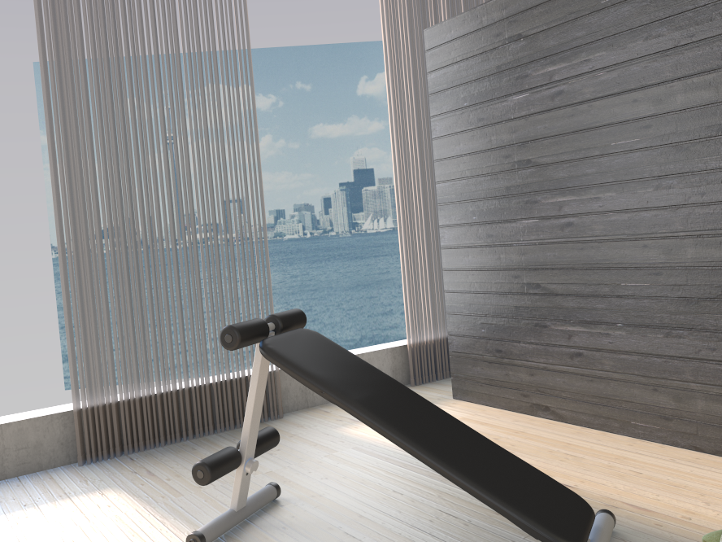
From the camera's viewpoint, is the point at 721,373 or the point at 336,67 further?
the point at 336,67

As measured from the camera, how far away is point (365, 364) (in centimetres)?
249

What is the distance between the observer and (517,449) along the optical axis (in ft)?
10.5

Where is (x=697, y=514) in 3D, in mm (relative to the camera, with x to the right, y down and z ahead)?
(1100, 796, 2353)

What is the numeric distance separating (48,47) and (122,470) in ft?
6.65

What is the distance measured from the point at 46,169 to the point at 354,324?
15.5 metres

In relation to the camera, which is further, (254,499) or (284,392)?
(284,392)

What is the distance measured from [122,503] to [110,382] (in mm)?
805

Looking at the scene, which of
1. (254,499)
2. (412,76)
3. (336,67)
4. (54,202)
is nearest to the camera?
(254,499)

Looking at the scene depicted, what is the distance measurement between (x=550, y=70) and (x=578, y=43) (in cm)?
19

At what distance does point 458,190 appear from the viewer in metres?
4.00

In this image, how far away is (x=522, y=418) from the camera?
3675mm

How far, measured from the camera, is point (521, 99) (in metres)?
3.55

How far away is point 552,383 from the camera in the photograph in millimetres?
3570

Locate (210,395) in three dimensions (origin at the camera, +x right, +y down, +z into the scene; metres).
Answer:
(-0.81, 0.67, 3.93)

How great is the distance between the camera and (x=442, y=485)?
9.28 feet

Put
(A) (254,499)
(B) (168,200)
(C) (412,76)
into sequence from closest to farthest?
(A) (254,499) < (B) (168,200) < (C) (412,76)

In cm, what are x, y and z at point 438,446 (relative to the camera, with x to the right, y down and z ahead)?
(23, 52, 216)

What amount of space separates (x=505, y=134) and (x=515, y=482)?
2.04 m

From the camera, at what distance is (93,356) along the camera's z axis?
3.58 metres

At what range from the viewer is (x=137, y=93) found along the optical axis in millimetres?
3676

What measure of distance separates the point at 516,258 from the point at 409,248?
1.07 metres

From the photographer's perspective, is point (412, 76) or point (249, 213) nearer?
point (249, 213)
